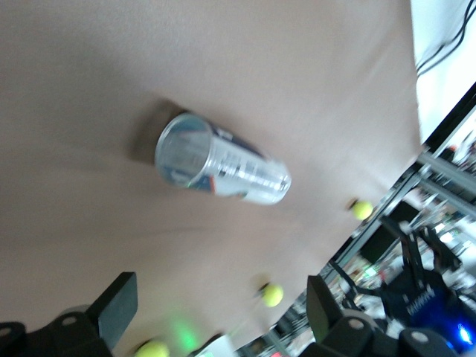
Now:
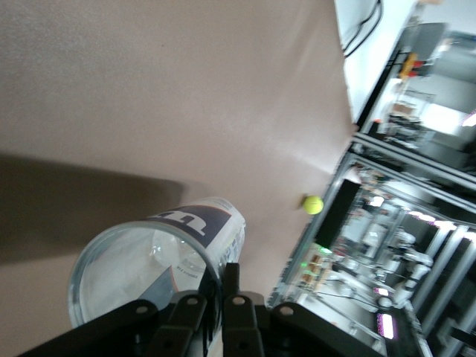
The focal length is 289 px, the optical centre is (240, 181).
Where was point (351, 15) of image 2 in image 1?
[431, 36]
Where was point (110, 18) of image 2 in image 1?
[245, 28]
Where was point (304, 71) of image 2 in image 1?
[373, 80]
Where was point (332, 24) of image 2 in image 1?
[408, 43]
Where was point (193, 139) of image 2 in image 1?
[273, 116]
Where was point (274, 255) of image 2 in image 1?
[315, 248]
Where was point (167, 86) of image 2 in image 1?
[266, 74]
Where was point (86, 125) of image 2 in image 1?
[216, 90]
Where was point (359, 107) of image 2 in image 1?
[431, 127]
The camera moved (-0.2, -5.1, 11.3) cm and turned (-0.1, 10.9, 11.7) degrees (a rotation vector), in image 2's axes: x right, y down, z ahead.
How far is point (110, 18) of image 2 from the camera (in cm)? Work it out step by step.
Match in image 1: (245, 28)
Lens distortion: small
Without the rotation = (245, 28) rotated by (0.1, -10.9, -11.7) degrees = (158, 31)
Shift in x = 158 − 110 = 48 px
Pixels from centre = 158 − 240 = -82 px
Depth = (focal length × move right − pixels from centre × move ahead) / shift = (289 × (-0.2) − (-82) × 11.3) / 48 = (-57.8 − (-926.6)) / 48 = 868.8 / 48 = 18.1 cm
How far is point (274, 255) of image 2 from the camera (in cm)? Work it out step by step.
Match in image 1: (315, 248)
Lens distortion: small
Without the rotation = (315, 248) rotated by (0.1, -10.9, -11.7) degrees = (270, 235)
Shift in y = 235 − 255 = -20 px
Pixels from centre = 235 − 181 = 54 px
Depth = (focal length × move down − pixels from centre × move ahead) / shift = (289 × (-5.1) − 54 × 11.3) / (-20) = (-1473.9 − 610.2) / (-20) = -2084.1 / (-20) = 104.2 cm
